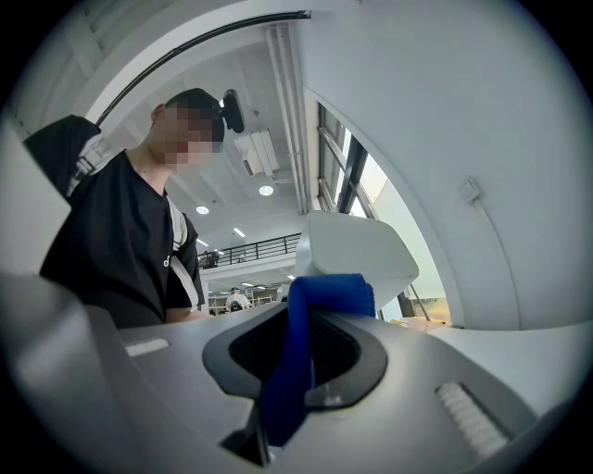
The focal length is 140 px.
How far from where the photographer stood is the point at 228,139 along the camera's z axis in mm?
3173

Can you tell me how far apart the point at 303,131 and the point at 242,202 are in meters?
3.662

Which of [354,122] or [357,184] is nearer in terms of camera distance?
[354,122]

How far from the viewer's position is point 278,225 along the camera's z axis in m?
6.381

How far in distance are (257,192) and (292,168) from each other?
1829 millimetres

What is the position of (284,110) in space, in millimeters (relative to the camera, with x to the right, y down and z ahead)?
(-316, -2792, 2524)

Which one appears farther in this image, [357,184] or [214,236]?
[214,236]

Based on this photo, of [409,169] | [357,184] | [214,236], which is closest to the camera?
[409,169]

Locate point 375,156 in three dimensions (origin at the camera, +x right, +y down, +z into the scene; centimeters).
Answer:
(56.0, -57.7, 87.8)

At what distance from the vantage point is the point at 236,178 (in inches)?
173.37

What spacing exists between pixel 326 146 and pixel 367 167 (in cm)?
202.8

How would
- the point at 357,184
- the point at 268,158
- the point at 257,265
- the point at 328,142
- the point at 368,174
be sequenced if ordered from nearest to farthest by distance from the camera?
the point at 368,174 → the point at 357,184 → the point at 328,142 → the point at 268,158 → the point at 257,265

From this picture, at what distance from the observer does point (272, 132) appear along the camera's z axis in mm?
3548

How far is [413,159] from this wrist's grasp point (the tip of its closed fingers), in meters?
0.913

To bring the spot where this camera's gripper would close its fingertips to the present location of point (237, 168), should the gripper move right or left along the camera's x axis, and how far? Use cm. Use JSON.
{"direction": "left", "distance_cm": 199.0}

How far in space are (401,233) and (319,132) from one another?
2.938m

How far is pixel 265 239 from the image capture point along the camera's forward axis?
6.063 meters

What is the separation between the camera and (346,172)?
6.588ft

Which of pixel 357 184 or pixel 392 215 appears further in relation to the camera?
pixel 357 184

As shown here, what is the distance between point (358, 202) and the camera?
209.2 centimetres

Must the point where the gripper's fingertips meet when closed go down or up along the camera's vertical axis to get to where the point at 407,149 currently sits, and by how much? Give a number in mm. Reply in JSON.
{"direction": "up", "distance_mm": 536}

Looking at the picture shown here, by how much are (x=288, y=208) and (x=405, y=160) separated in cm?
585.2

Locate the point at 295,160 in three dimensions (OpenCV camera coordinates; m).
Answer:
(-0.117, -2.223, 3.876)

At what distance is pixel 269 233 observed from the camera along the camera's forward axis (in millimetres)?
6140

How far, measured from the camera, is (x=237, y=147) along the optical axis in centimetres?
348.3

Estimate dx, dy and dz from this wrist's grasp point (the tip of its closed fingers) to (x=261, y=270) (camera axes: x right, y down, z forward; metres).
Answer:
(-1.406, 1.283, 5.044)

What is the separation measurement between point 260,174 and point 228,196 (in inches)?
62.79
